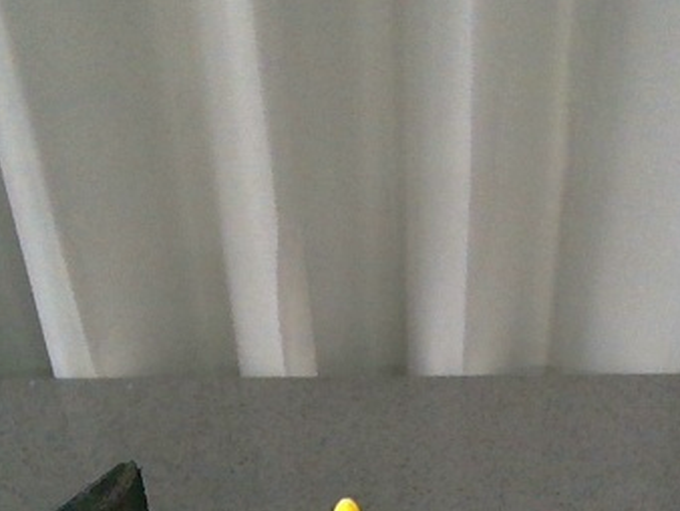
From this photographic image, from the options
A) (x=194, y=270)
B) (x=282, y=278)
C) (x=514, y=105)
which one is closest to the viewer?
(x=514, y=105)

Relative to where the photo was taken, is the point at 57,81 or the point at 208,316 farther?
the point at 208,316

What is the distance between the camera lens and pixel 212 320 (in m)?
0.705

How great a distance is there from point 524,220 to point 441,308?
9.6cm

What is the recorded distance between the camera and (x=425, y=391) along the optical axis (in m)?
0.633

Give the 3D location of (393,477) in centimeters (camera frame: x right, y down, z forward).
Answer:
(3.7, 15.2, 53.8)

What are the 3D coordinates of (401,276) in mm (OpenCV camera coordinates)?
(51, 18, 658)

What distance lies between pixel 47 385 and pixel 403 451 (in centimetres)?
30.5

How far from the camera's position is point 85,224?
24.19 inches

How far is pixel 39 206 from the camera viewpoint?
59.4cm

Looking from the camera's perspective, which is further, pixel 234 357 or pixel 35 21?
pixel 234 357

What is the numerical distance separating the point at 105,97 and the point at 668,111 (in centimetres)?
40.0

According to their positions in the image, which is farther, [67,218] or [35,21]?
[67,218]

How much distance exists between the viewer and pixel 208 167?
62.7 centimetres

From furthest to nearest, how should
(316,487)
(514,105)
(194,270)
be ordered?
(194,270), (514,105), (316,487)

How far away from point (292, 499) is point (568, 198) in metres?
0.312

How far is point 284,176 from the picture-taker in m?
0.586

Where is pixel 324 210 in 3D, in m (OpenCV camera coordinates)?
(-0.011, -0.034, 0.624)

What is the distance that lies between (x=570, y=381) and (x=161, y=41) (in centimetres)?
40.6

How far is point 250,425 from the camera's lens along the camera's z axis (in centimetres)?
60.2

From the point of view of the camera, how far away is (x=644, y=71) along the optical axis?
21.86 inches

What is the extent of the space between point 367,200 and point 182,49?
0.573 ft

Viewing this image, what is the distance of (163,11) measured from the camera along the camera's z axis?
58.3 centimetres
